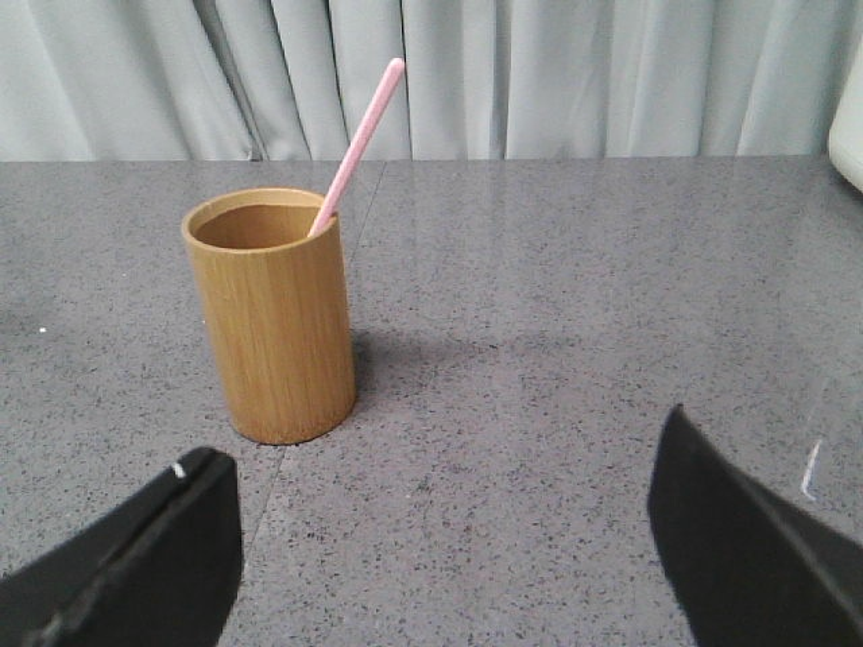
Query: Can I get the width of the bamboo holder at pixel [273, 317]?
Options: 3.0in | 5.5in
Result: 3.0in
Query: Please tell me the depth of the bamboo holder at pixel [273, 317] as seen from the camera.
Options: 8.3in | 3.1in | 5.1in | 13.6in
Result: 13.6in
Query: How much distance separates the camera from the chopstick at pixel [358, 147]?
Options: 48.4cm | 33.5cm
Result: 33.5cm
